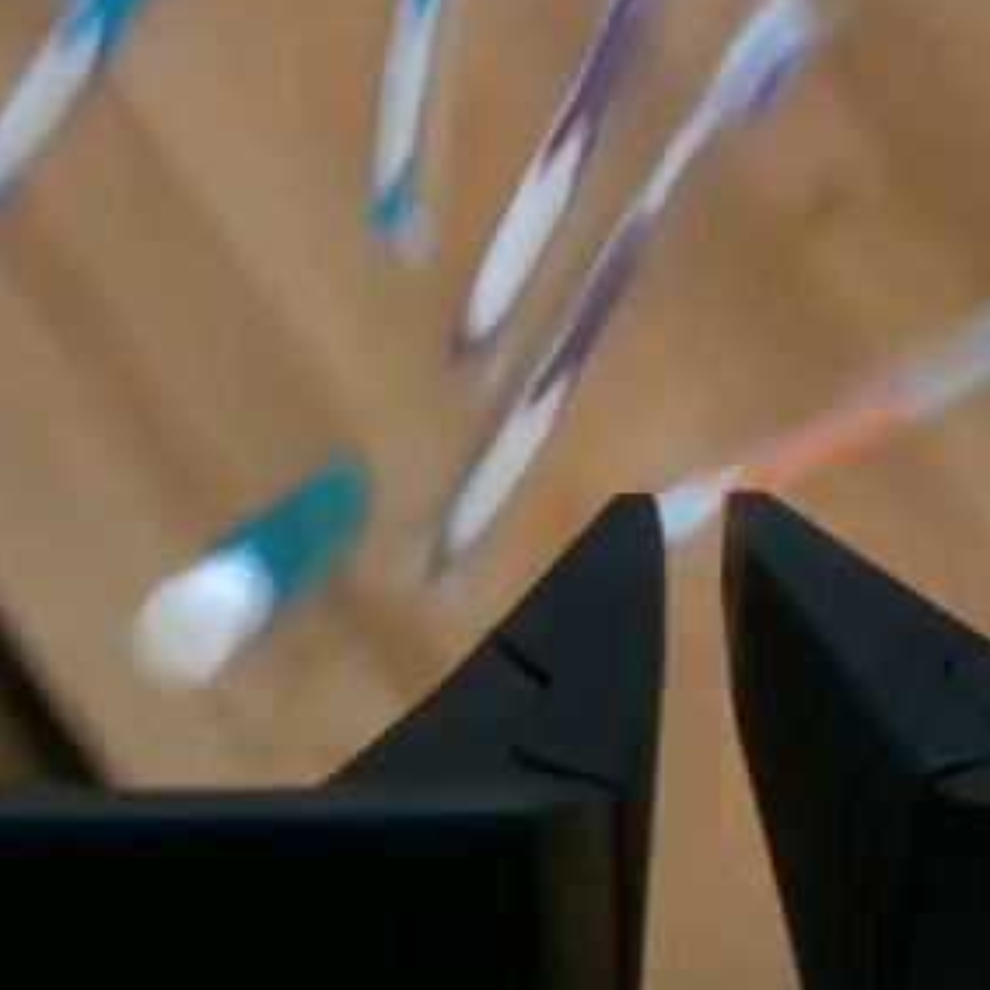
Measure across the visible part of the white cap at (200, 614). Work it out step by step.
True size ~ 2.4 cm
Opposite edges: (167, 581), (236, 650)
Size in pixels = sqrt((236 - 167)**2 + (650 - 581)**2) = 98 px
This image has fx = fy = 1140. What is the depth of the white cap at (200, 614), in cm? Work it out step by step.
Distance = focal length * true size / size in pixels = 1140 * 2.4 / 98 = 27.9 cm
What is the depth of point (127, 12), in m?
0.33
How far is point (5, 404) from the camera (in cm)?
36.9
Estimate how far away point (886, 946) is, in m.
0.07
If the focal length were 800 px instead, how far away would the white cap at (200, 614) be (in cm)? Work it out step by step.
Distance = focal length * true size / size in pixels = 800 * 2.4 / 98 = 19.6 cm
